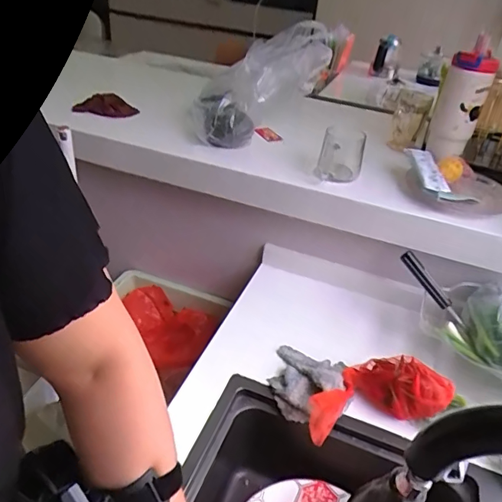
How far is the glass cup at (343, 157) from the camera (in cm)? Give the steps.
Endpoints: (346, 128), (335, 182)
Physical size ≈ 10.3 cm
Size in pixels = √((346 − 335)² + (182 − 128)²) = 55 px
Focal length ≈ 450 px
Distance = focal length × physical size / size in pixels = 450 × 10.3 / 55 = 84.3 cm
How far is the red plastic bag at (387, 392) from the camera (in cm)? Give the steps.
Endpoints: (308, 419), (452, 382)
Physical size ≈ 23.0 cm
Size in pixels = √((452 − 308)² + (419 − 382)²) = 149 px
Distance = focal length × physical size / size in pixels = 450 × 23.0 / 149 = 69.5 cm
